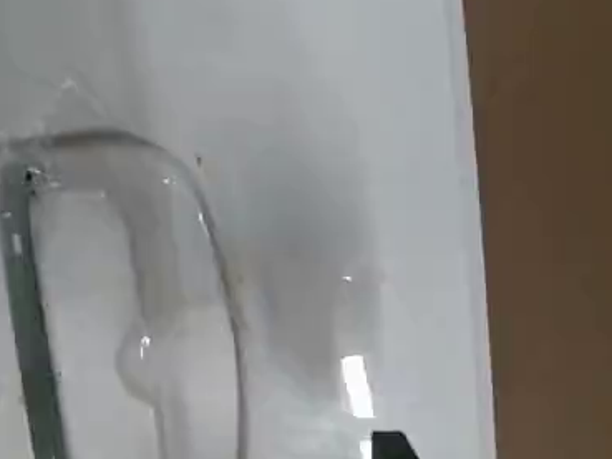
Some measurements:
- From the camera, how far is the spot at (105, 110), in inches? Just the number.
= 6.8
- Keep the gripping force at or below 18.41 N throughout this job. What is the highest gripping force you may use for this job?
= You may use a gripping force of up to 18.41 N.
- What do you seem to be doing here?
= You seem to be reaching toward a flat item that may be packaged, though the exact task isn't clear.
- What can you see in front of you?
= A white panel, shiny clear moulded plastic, a dark grey bar, a brown surface and a small black tip
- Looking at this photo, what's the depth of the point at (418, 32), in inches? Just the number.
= 7.2
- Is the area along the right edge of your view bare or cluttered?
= It is bare, with nothing resting on it.
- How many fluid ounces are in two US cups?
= 16 fluid ounces
